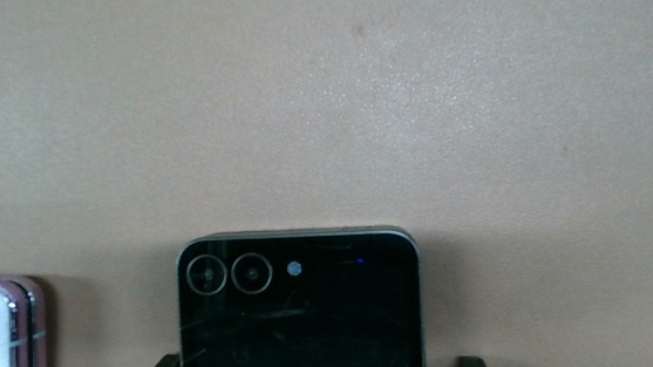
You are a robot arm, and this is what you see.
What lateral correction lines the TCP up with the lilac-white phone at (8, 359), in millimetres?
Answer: 90mm left.
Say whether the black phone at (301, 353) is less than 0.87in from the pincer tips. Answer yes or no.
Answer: No.
